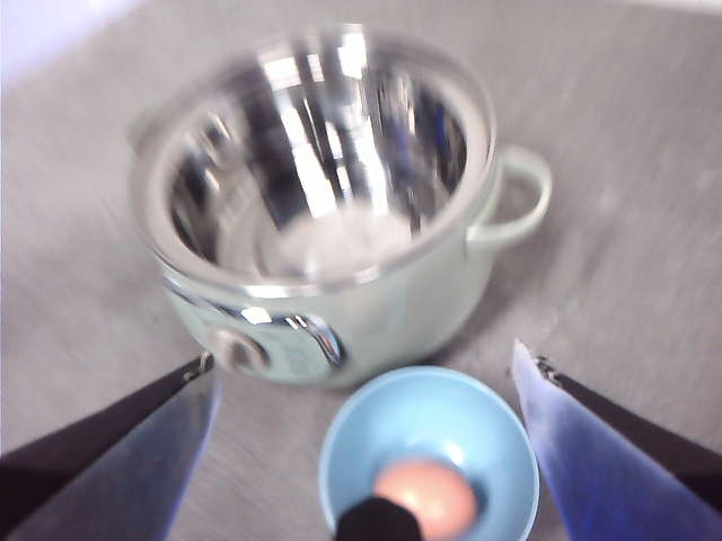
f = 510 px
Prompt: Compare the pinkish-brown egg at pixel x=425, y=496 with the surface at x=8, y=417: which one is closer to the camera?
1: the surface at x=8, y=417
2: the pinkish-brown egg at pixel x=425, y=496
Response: 2

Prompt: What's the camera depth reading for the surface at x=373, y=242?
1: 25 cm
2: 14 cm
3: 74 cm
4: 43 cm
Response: 4

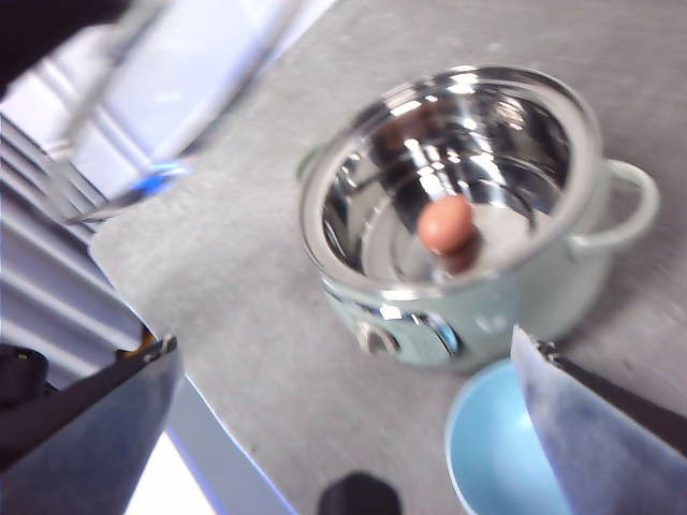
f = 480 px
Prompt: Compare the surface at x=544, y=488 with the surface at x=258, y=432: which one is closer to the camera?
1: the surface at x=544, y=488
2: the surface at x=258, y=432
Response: 1

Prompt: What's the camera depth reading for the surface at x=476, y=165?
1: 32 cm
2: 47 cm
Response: 2

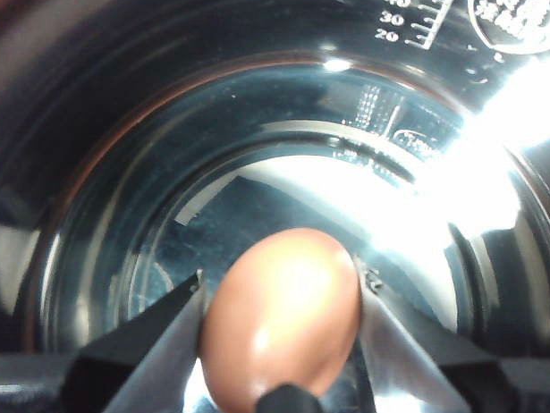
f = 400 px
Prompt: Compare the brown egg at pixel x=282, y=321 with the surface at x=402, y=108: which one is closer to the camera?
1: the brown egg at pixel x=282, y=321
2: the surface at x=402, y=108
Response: 1

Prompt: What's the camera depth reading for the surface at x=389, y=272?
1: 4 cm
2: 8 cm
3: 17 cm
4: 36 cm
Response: 3

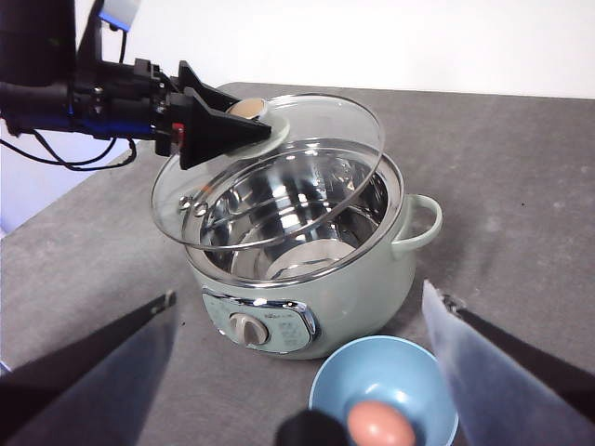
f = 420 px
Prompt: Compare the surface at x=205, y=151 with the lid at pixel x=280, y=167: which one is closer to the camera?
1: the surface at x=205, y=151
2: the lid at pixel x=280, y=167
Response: 1

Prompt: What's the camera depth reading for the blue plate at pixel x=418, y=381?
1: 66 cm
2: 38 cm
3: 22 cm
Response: 2

